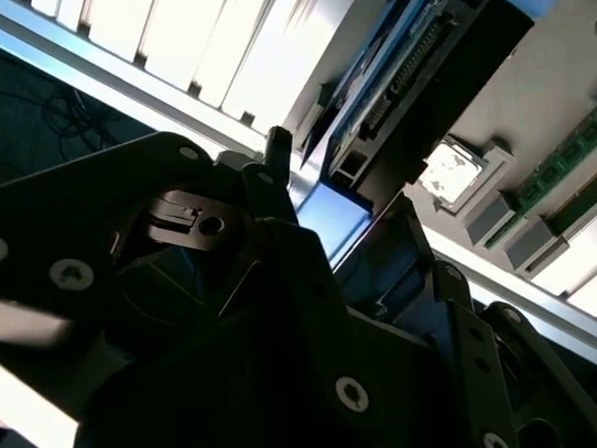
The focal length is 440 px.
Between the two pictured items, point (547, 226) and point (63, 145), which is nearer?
point (547, 226)

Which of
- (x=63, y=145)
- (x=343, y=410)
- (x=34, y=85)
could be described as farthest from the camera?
(x=63, y=145)

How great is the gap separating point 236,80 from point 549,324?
313 millimetres

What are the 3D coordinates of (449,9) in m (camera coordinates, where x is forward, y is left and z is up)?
(0.110, -0.039, 0.055)

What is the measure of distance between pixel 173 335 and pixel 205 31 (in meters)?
0.242

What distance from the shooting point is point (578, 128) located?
0.861 ft

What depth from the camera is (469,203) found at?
28.9 centimetres

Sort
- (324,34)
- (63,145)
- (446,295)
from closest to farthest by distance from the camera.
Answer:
(446,295)
(324,34)
(63,145)

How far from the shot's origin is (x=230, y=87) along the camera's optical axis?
11.22 inches

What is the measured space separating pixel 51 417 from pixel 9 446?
1.126 m

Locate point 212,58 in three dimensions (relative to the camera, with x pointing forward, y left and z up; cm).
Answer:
(27.7, 5.6, 10.6)

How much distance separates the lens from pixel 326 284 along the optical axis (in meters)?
0.084

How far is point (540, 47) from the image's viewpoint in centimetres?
24.3

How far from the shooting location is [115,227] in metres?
0.083

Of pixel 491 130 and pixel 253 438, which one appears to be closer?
pixel 253 438

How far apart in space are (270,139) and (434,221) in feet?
0.667

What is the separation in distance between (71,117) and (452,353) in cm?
135.9

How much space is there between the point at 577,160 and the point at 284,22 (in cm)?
19.1

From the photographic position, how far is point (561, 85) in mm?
253

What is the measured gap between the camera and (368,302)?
0.130 meters

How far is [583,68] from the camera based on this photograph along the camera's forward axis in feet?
0.809

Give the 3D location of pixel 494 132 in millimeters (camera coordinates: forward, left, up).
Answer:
(272, -123, 58)

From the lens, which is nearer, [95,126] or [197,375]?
[197,375]
